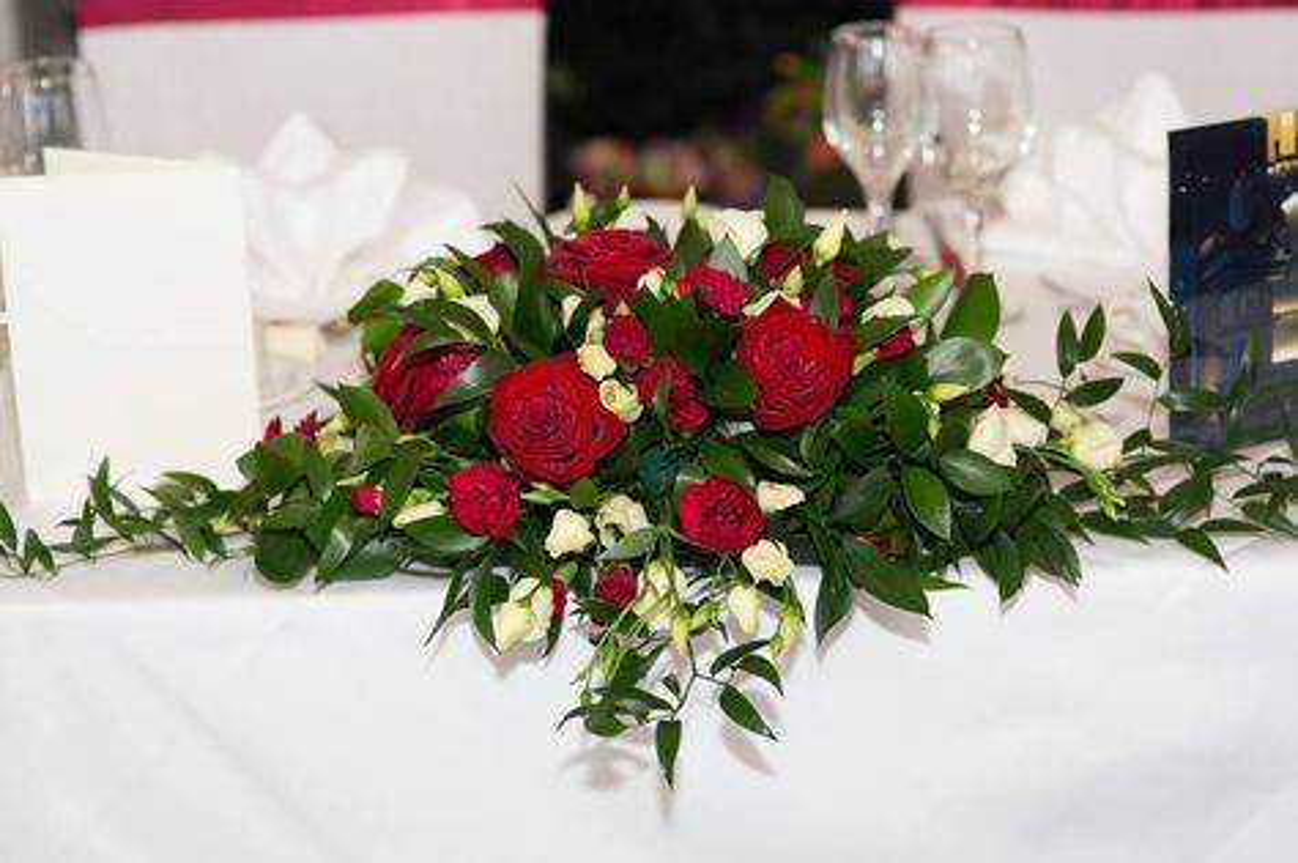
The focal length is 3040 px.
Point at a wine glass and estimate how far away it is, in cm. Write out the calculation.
Pixel: (976, 113)
Endpoints: (976, 23), (976, 269)
Span in the image = 269 - 23 = 246 px
Real span ≈ 17.6 cm
Depth = focal length · real span / span in the image = 3040 · 17.6 / 246 = 217.5 cm
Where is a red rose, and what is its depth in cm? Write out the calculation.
Pixel: (551, 420)
Endpoints: (497, 379), (601, 458)
Span in the image = √((601 - 497)² + (458 - 379)²) = 131 px
Real span ≈ 6.8 cm
Depth = focal length · real span / span in the image = 3040 · 6.8 / 131 = 157.8 cm
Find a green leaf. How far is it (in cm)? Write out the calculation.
Pixel: (442, 535)
Endpoints: (406, 527), (486, 543)
Span in the image = √((486 - 406)² + (543 - 527)²) = 82 px
Real span ≈ 4.3 cm
Depth = focal length · real span / span in the image = 3040 · 4.3 / 82 = 159.4 cm
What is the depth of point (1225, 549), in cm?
169.3
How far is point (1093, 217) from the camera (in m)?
2.366
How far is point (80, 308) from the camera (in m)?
1.767
